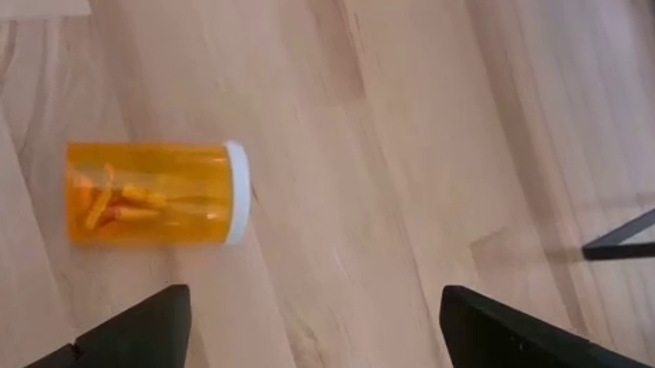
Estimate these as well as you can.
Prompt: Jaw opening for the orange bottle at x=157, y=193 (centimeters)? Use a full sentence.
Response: The true width of the orange bottle at x=157, y=193 is 4.0cm.

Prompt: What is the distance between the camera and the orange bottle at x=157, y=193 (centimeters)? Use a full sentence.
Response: Measured from the camera, the orange bottle at x=157, y=193 is 18.2cm away.

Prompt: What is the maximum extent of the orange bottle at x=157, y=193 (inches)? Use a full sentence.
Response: Tip to tip, the orange bottle at x=157, y=193 measures about 2.7in.

